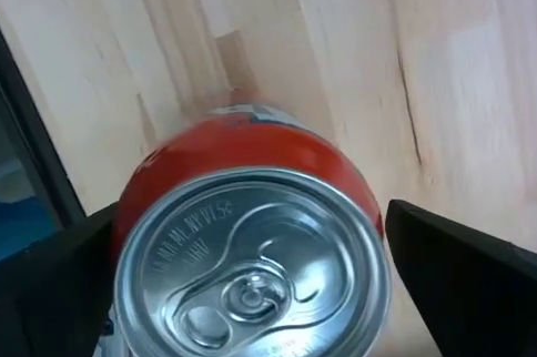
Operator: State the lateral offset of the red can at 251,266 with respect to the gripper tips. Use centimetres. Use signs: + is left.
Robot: 0.7
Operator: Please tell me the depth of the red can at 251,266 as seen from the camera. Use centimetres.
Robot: 7.7
